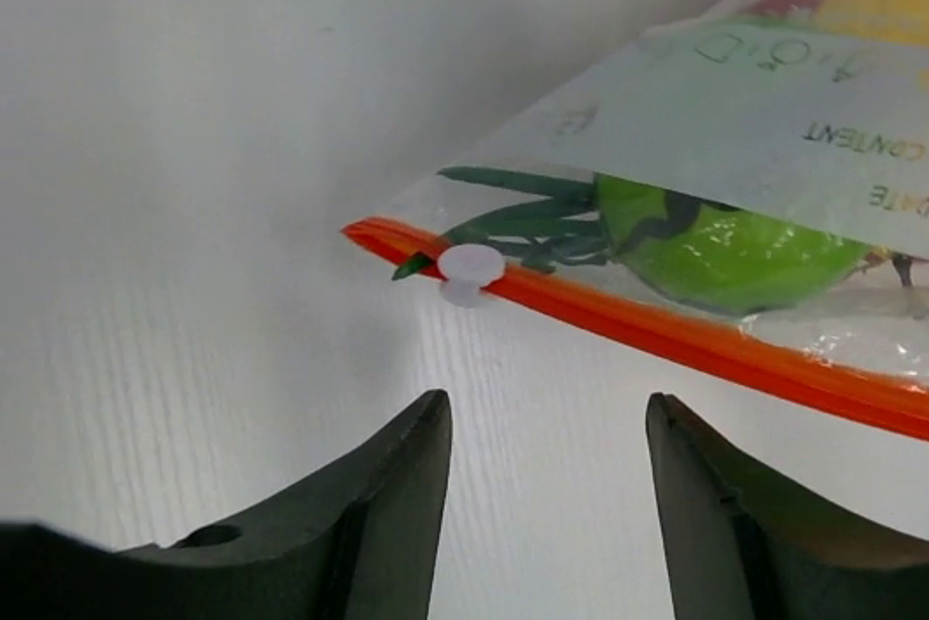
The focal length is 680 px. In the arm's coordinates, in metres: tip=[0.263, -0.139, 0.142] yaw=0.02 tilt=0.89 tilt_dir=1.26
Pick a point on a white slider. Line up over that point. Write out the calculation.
White slider: pixel (469, 265)
Where the gripper would land: (430, 355)
Error right in the image ≈ -0.011 m (as if seen from straight overhead; perspective puts the point's pixel right of the landing spot)
Error up in the image ≈ 0.031 m
Image right, in the arm's axes = (cos(yaw), sin(yaw)) = (cos(0.02), sin(0.02)) = (1.000, 0.020)
Image up, in the arm's axes = (-sin(yaw), cos(yaw)) = (-0.020, 1.000)
Move = error right · image right + error up · image up = -0.011 · (1.000, 0.020) + 0.031 · (-0.020, 1.000) = (-0.012, 0.031) m
Goal = tip + move = (0.263, -0.139) + (-0.012, 0.031) = (0.251, -0.108) m
Length of the move = √((-0.012)² + 0.031²) = 0.033 m
Lined up already (within 0.02 m)? 0.033 ≥ 0.02, so no
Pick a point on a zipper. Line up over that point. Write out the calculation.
Zipper: pixel (753, 359)
Where the gripper would land: (430, 355)
Error right in the image ≈ 0.043 m
Error up in the image ≈ 0.011 m
Image right, in the arm's axes = (cos(yaw), sin(yaw)) = (cos(0.02), sin(0.02)) = (1.000, 0.020)
Image up, in the arm's axes = (-sin(yaw), cos(yaw)) = (-0.020, 1.000)
Move = error right · image right + error up · image up = 0.043 · (1.000, 0.020) + 0.011 · (-0.020, 1.000) = (0.043, 0.012) m
Goal = tip + move = (0.263, -0.139) + (0.043, 0.012) = (0.306, -0.127) m
Length of the move = √(0.043² + 0.012²) = 0.045 m
Lined up already (within 0.02 m)? 0.045 ≥ 0.02, so no
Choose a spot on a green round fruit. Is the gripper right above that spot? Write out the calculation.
Green round fruit: pixel (726, 254)
Where the gripper would land: (430, 355)
Error right in the image ≈ 0.042 m
Error up in the image ≈ 0.034 m
Image right, in the arm's axes = (cos(yaw), sin(yaw)) = (cos(0.02), sin(0.02)) = (1.000, 0.020)
Image up, in the arm's axes = (-sin(yaw), cos(yaw)) = (-0.020, 1.000)
Move = error right · image right + error up · image up = 0.042 · (1.000, 0.020) + 0.034 · (-0.020, 1.000) = (0.041, 0.035) m
Goal = tip + move = (0.263, -0.139) + (0.041, 0.035) = (0.304, -0.104) m
Length of the move = √(0.041² + 0.035²) = 0.054 m
Lined up (within 0.02 m)? 0.054 ≥ 0.02, so no
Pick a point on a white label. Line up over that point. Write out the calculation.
White label: pixel (840, 123)
Where the gripper would land: (430, 355)
Error right in the image ≈ 0.068 m
Error up in the image ≈ 0.066 m
Image right, in the arm's axes = (cos(yaw), sin(yaw)) = (cos(0.02), sin(0.02)) = (1.000, 0.020)
Image up, in the arm's axes = (-sin(yaw), cos(yaw)) = (-0.020, 1.000)
Move = error right · image right + error up · image up = 0.068 · (1.000, 0.020) + 0.066 · (-0.020, 1.000) = (0.067, 0.067) m
Goal = tip + move = (0.263, -0.139) + (0.067, 0.067) = (0.330, -0.072) m
Length of the move = √(0.067² + 0.067²) = 0.095 m
Lined up already (within 0.02 m)? 0.095 ≥ 0.02, so no
